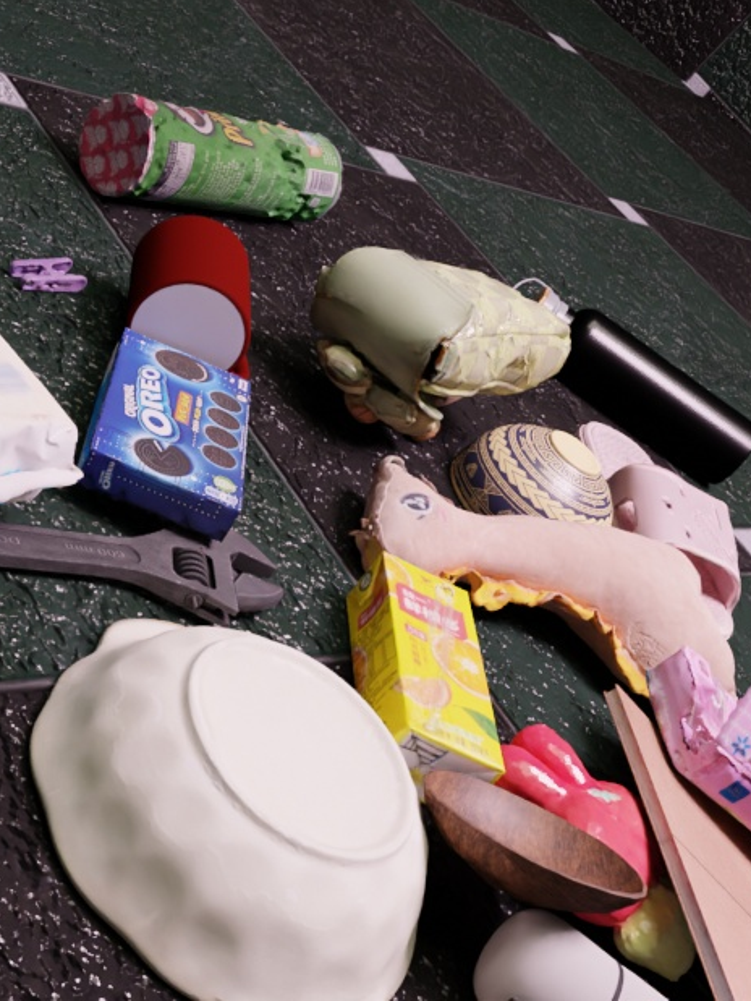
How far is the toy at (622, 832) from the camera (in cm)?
71.8
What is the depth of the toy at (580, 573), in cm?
87.3
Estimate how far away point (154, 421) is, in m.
0.784
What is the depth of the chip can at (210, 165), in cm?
109.0
